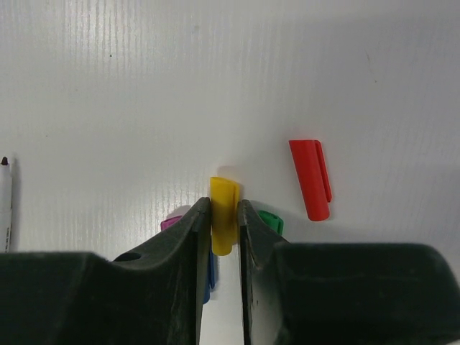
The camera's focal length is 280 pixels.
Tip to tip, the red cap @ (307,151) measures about 4.0 cm.
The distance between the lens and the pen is 16.4 cm.
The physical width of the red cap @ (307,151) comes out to 1.4 cm.
